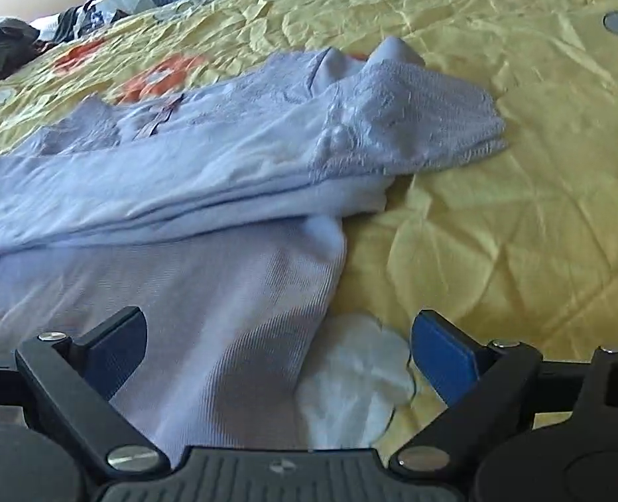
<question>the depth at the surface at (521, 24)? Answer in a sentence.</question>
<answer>The camera's distance to the surface at (521, 24) comes out to 12.6in.</answer>
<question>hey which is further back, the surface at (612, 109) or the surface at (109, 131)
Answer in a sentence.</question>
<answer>Out of the surface at (612, 109) and the surface at (109, 131), the one further from the camera is the surface at (109, 131).</answer>
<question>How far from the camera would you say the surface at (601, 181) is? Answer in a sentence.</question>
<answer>From where the picture was taken, the surface at (601, 181) is about 7.6in away.</answer>
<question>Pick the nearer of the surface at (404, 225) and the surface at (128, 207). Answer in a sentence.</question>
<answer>Looking at the surface at (404, 225) and the surface at (128, 207), the camera sits closer to the surface at (404, 225).</answer>
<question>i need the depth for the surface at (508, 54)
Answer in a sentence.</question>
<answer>The range from the camera to the surface at (508, 54) is 11.6in.</answer>
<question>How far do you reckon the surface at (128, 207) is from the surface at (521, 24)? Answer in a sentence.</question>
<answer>Taking depth into account, the surface at (128, 207) and the surface at (521, 24) are 12.0in apart.</answer>
